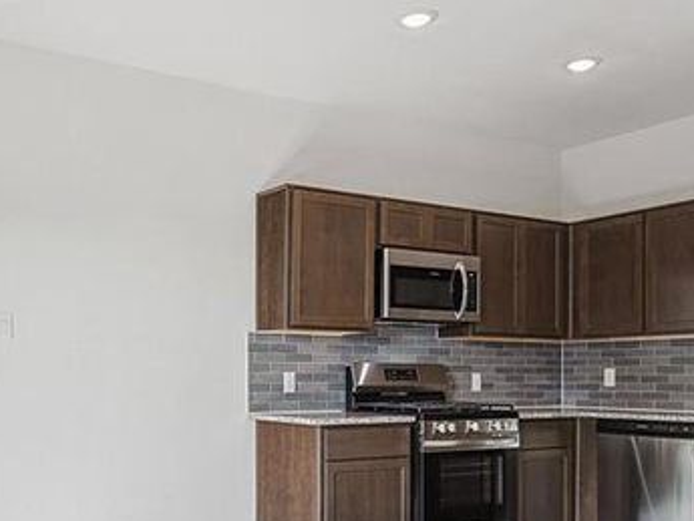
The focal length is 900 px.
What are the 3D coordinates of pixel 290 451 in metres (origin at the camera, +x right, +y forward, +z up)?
(-0.31, 4.79, -1.03)

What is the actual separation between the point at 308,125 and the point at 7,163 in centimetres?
188

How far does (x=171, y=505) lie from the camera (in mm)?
4649

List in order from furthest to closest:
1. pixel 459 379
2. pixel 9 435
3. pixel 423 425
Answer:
pixel 459 379, pixel 423 425, pixel 9 435

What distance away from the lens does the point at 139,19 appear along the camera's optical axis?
421 centimetres

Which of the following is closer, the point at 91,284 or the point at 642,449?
the point at 91,284

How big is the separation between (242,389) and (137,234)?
3.45 feet

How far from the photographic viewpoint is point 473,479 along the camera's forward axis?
5.18 metres

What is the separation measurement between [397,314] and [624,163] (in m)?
2.20

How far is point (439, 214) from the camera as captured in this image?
5675mm

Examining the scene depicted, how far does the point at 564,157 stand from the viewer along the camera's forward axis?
695cm

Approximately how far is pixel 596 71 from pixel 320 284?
184cm

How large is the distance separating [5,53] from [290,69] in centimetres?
148

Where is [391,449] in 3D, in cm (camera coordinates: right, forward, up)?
(23, 488, -103)

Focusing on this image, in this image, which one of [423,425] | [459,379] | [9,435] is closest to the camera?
[9,435]

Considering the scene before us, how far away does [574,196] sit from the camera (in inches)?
271

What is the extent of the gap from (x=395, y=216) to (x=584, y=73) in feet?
4.05

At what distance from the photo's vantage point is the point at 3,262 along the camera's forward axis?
13.9 ft

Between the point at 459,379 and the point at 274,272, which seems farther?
the point at 459,379

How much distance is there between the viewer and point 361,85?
17.4 feet

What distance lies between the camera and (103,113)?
4.70 m

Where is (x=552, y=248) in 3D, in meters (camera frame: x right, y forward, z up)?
(1.32, 6.28, 0.05)

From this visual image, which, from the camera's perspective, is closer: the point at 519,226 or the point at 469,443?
the point at 469,443
